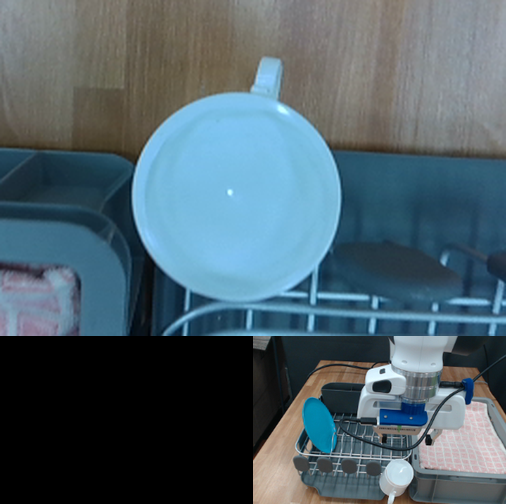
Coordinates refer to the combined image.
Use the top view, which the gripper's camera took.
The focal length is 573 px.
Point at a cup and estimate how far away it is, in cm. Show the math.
Location: (239, 196)
Opposite edges: (185, 108), (289, 289)
Span in the image = √((289 − 185)² + (289 − 108)²) = 209 px
True span ≈ 6.5 cm
Distance from the camera = focal length × true span / span in the image = 573 × 6.5 / 209 = 17.8 cm
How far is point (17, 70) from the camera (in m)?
0.307
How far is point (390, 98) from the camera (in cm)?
31.8
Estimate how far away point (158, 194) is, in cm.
18.7
